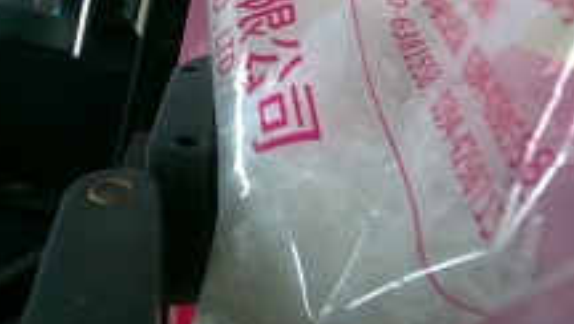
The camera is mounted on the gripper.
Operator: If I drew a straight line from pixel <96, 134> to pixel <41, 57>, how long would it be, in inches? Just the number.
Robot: 12.5
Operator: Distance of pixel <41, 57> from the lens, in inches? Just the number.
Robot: 67.5
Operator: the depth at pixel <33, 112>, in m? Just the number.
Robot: 1.871
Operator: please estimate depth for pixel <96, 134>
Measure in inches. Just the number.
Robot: 74.9
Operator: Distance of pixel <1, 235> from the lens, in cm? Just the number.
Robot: 161.8
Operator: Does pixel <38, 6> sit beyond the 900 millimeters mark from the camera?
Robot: Yes
